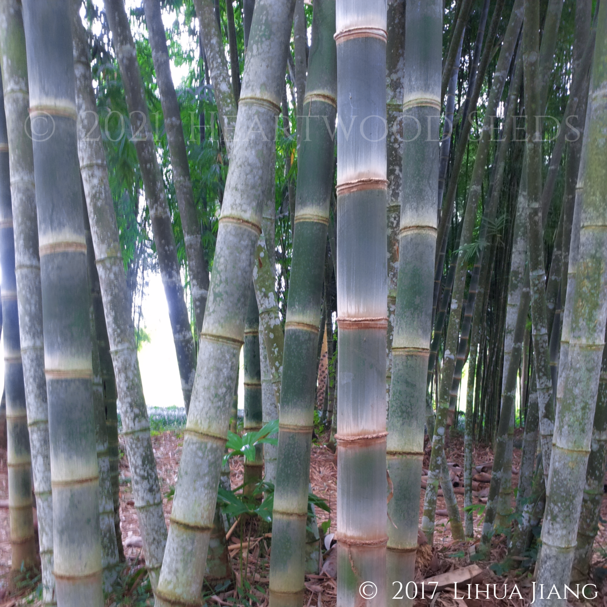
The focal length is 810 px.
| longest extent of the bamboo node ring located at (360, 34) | 0.14 m |
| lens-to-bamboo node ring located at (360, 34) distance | 2.10 m |
